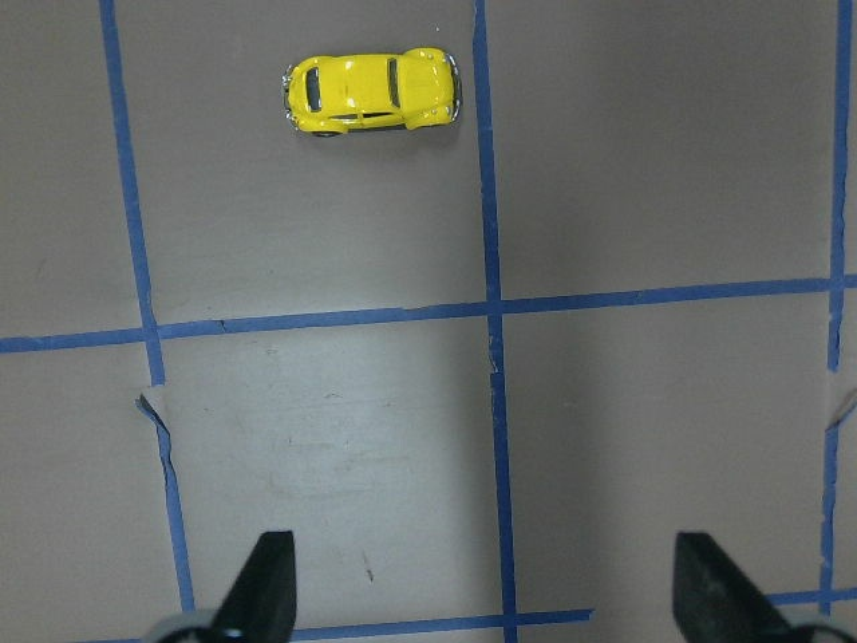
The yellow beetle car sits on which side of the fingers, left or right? left
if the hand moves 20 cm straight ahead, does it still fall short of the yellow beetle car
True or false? true
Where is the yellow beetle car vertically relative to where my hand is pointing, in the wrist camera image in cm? 17.7 up
